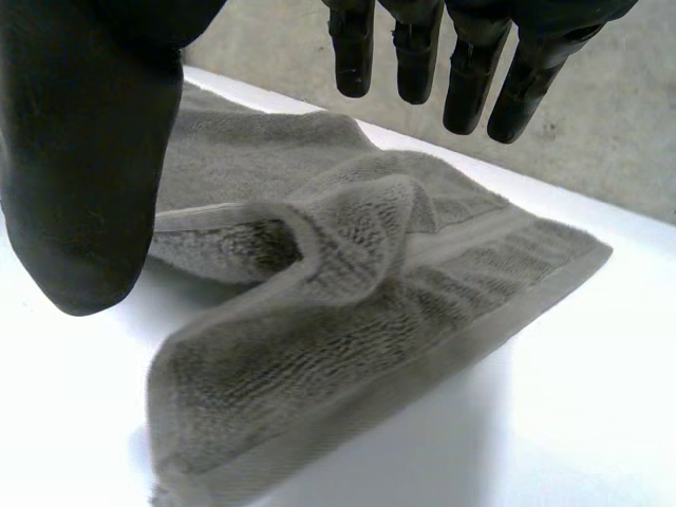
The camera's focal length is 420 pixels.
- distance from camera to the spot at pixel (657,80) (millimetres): 525
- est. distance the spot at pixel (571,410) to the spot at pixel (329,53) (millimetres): 687
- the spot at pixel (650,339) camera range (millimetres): 361
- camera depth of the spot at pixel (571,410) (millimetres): 286
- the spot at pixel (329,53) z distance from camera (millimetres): 756
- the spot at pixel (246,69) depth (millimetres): 866
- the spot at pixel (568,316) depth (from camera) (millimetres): 368
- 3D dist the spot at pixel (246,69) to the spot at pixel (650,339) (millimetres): 822
